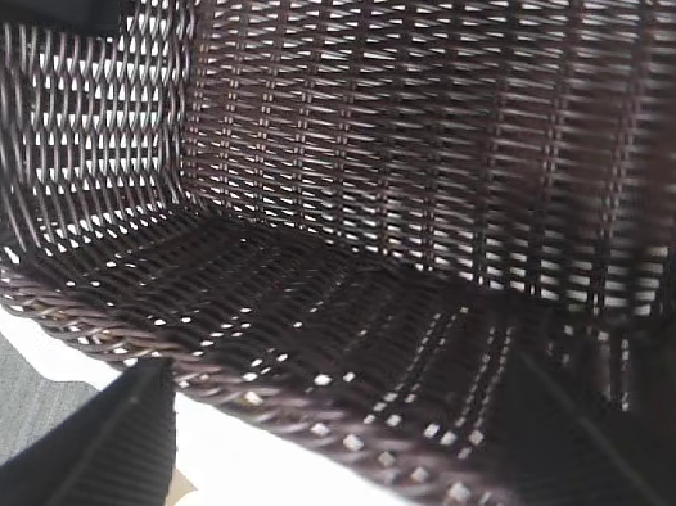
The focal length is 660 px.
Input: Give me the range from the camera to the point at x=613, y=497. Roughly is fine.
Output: About 0.08 meters from the camera.
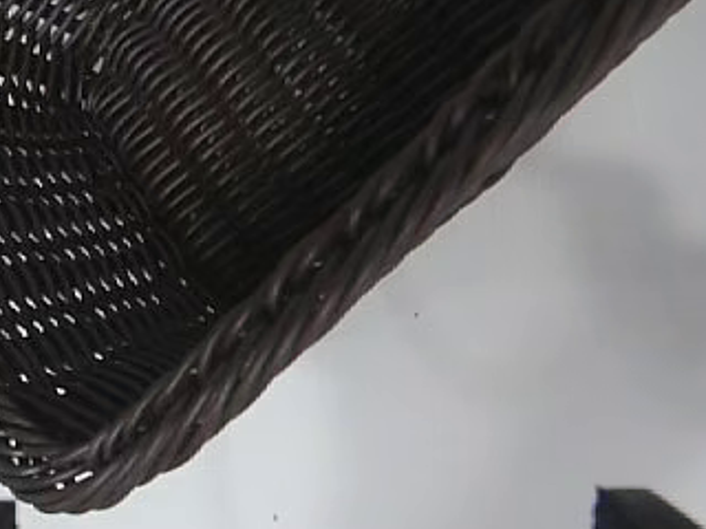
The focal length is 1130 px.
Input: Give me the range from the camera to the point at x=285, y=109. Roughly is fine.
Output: About 0.35 meters from the camera.
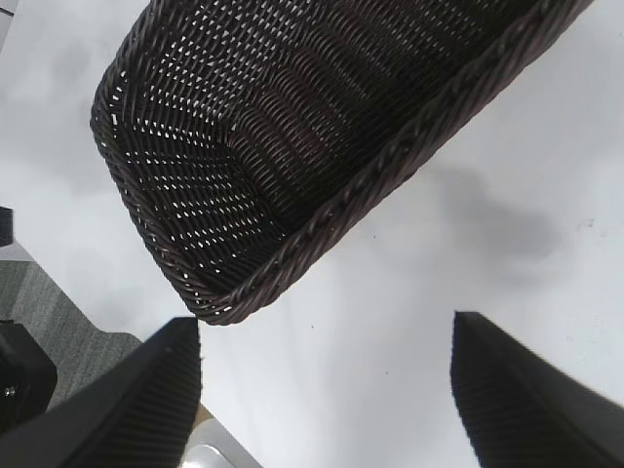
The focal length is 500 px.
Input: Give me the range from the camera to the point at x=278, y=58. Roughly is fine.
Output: About 0.38 meters from the camera.
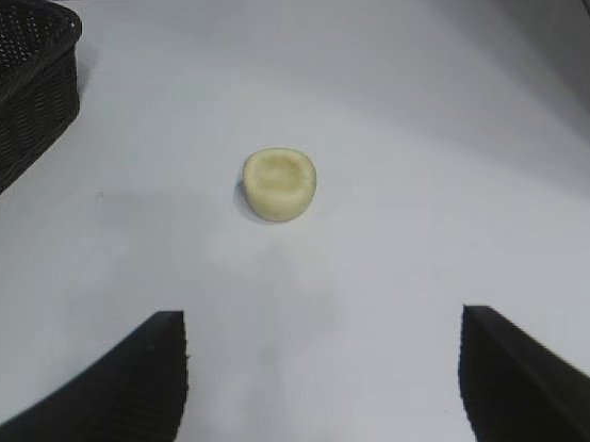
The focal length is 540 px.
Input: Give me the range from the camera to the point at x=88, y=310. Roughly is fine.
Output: About 0.40 meters from the camera.
